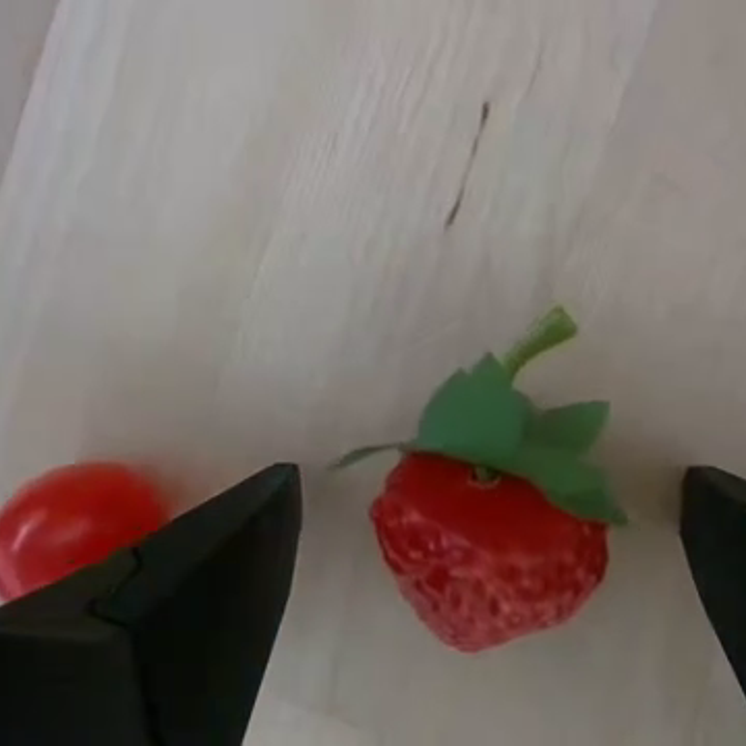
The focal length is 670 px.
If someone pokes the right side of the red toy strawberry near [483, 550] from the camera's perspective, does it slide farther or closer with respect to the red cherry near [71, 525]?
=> closer
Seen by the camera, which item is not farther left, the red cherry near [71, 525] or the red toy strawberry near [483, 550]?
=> the red toy strawberry
